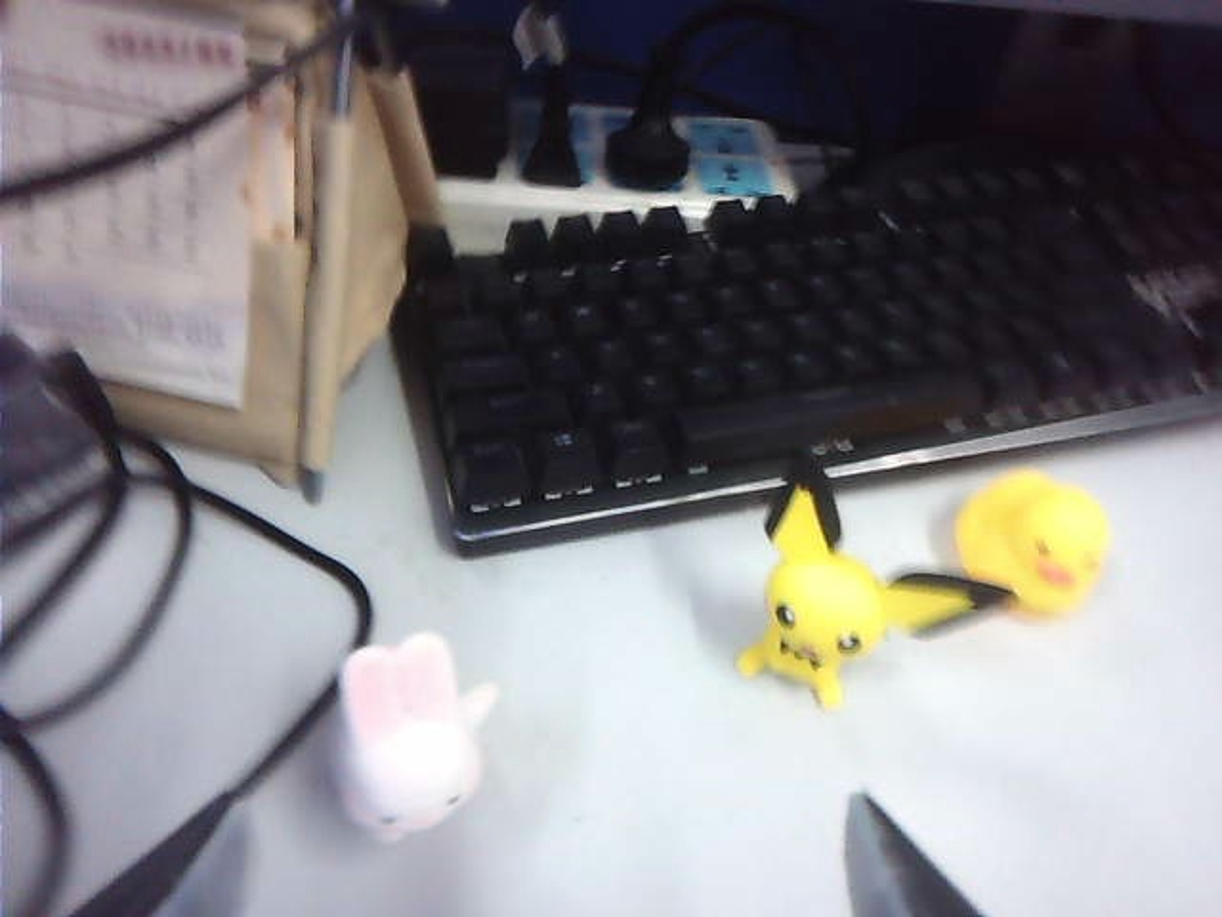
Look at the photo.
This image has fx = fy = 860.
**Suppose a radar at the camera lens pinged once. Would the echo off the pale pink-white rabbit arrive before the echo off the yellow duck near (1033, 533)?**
yes

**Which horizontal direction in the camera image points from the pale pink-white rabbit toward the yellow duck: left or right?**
right

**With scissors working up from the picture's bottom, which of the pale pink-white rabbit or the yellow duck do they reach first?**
the pale pink-white rabbit

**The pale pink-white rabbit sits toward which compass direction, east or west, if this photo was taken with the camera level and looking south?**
east

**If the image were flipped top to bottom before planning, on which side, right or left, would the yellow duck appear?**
right

